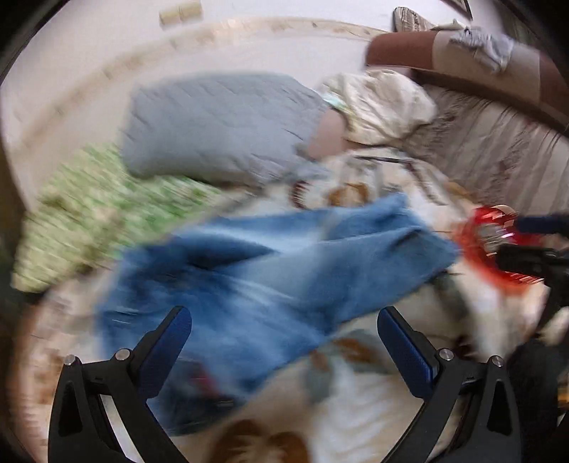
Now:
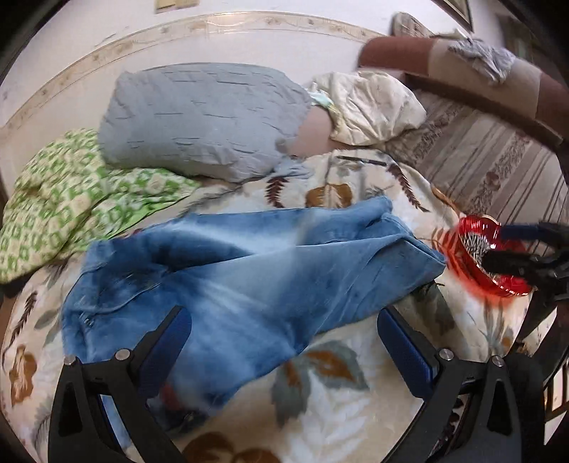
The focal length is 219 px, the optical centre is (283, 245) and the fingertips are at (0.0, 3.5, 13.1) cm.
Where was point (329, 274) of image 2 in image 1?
[351, 267]
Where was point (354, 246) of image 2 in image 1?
[371, 240]
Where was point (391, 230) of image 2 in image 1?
[405, 224]
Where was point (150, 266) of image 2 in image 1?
[183, 269]
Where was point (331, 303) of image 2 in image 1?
[354, 293]
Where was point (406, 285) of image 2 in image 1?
[421, 275]
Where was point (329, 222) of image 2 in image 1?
[349, 219]
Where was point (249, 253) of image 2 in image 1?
[276, 251]
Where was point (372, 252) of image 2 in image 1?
[388, 245]
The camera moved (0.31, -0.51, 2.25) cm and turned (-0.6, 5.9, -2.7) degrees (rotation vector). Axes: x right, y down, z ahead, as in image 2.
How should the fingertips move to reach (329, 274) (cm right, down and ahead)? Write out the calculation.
Match in image 1: (351, 267)
Lens distortion: small
Without the rotation = (351, 267) rotated by (0.6, -5.9, 2.7) degrees = (326, 267)
Parallax in y = 267 - 274 = -7 px, too small to triangulate
Estimated depth: about 19.3 cm
Right of the camera = (x - centre x) * depth / focal length = (329 - 283) * 19.3 / 219 = 4.1 cm
Down from the camera = (y - centre y) * depth / focal length = (274 - 245) * 19.3 / 219 = 2.6 cm
From the fingertips = (right, down, depth) - fingertips = (4.1, 2.6, 19.3) - (0.0, 3.5, 13.1) = (4.1, -0.9, 6.2) cm
If I closed now, would that point be between the fingertips? no
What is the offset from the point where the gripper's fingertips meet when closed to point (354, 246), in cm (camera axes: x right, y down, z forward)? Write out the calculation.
Match in image 1: (371, 240)
Lens distortion: small
Without the rotation = (371, 240) rotated by (0.6, -5.9, 2.7) degrees = (346, 241)
Parallax in x = 346 - 354 = -8 px, too small to triangulate
Estimated depth: about 19.1 cm
Right of the camera: about 6.4 cm
Down from the camera: about 0.1 cm
From the fingertips = (right, down, depth) - fingertips = (6.4, 0.1, 19.1) - (0.0, 3.5, 13.1) = (6.4, -3.4, 6.0) cm
If I closed now, would that point be between the fingertips? no
